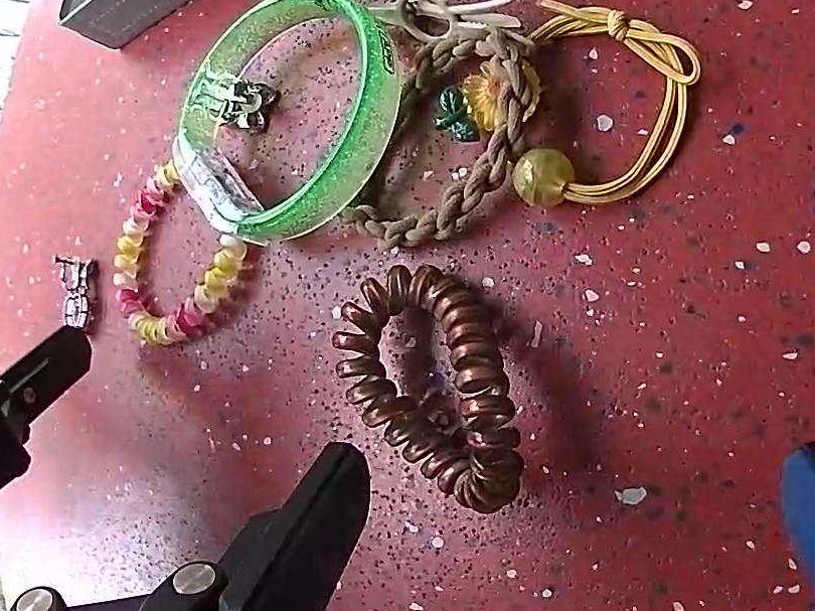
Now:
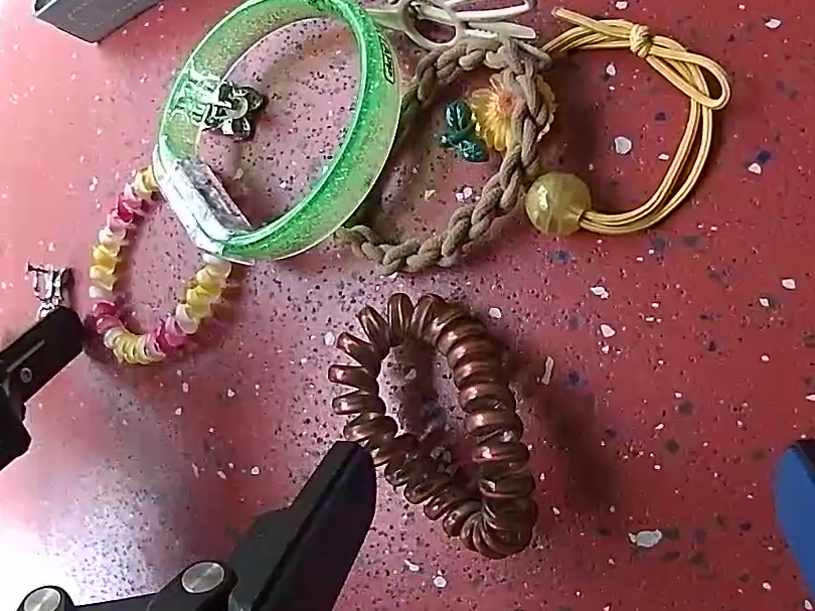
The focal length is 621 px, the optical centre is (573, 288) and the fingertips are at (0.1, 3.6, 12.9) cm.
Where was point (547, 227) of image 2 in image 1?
[533, 199]
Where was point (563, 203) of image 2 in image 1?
[547, 176]
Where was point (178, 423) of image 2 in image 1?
[196, 399]
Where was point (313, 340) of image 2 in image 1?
[321, 315]
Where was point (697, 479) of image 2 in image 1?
[679, 437]
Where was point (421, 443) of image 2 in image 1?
[420, 407]
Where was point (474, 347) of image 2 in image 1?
[465, 311]
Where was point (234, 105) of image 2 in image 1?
[249, 100]
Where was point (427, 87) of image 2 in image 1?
[424, 76]
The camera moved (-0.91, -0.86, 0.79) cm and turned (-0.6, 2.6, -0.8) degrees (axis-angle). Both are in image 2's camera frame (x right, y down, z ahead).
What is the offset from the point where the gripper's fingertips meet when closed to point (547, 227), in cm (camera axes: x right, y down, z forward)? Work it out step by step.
Match in image 1: (533, 199)
Lens distortion: small
Without the rotation = (533, 199) rotated by (0.6, -2.6, 0.8) degrees = (506, 191)
Shift in x = 506 − 547 = -41 px
Pixels from centre = 506 − 573 = -67 px
Depth = (focal length × move right − pixels from centre × move ahead) ÷ shift = (621 × (-0.91) − (-67) × 0.79) ÷ (-41) = (-565.11 − (-52.93)) ÷ (-41) = -512.18 ÷ (-41) = 12.5 cm
Right of the camera = (x − centre x) × depth ÷ focal length = (547 − 573) × 12.5 ÷ 621 = -0.5 cm
Down from the camera = (y − centre y) × depth ÷ focal length = (227 − 288) × 12.5 ÷ 621 = -1.2 cm
Offset = (right, down, depth) − fingertips = (-0.5, -1.2, 12.5) − (0.1, 3.6, 12.9) = (-0.6, -4.8, -0.4) cm
Between the fingers? no
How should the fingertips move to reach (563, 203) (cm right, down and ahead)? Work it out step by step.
Match in image 1: (547, 176)
Lens distortion: small
Without the rotation = (547, 176) rotated by (0.6, -2.6, 0.8) degrees = (520, 168)
Shift in x = 520 − 563 = -43 px
Pixels from centre = 520 − 573 = -53 px
Depth = (focal length × move right − pixels from centre × move ahead) ÷ shift = (621 × (-0.91) − (-53) × 0.79) ÷ (-43) = (-565.11 − (-41.87)) ÷ (-43) = -523.24 ÷ (-43) = 12.2 cm
Right of the camera = (x − centre x) × depth ÷ focal length = (563 − 573) × 12.2 ÷ 621 = -0.2 cm
Down from the camera = (y − centre y) × depth ÷ focal length = (203 − 288) × 12.2 ÷ 621 = -1.7 cm
Offset = (right, down, depth) − fingertips = (-0.2, -1.7, 12.2) − (0.1, 3.6, 12.9) = (-0.3, -5.3, -0.7) cm
Between the fingers? no
